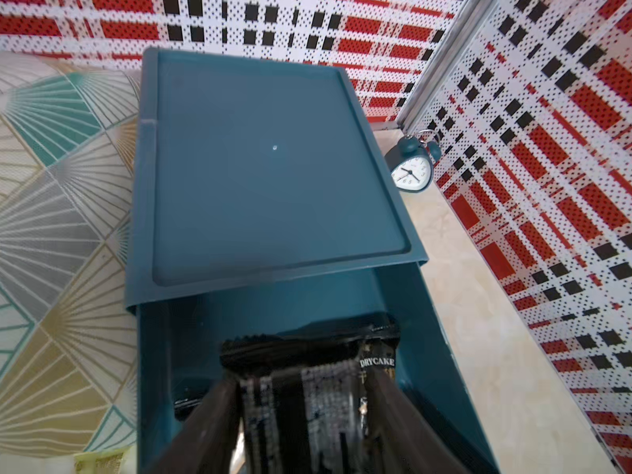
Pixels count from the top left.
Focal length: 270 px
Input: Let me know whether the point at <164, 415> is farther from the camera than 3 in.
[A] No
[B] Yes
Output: [B] Yes
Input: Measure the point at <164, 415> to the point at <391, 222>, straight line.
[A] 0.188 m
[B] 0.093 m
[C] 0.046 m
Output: [A] 0.188 m
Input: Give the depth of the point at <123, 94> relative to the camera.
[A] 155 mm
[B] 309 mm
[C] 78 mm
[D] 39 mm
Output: [B] 309 mm
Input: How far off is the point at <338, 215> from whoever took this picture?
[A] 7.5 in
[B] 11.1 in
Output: [A] 7.5 in
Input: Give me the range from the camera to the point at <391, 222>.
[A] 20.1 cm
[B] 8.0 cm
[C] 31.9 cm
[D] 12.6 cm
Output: [A] 20.1 cm
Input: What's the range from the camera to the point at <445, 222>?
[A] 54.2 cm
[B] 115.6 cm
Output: [A] 54.2 cm
